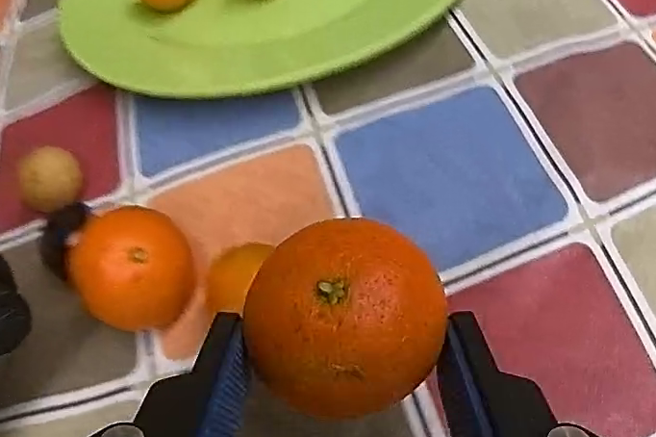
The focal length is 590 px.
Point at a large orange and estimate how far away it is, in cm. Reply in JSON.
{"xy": [344, 319], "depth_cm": 10.0}
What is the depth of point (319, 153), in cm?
22.0
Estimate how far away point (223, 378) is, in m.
0.096
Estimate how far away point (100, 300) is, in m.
0.163
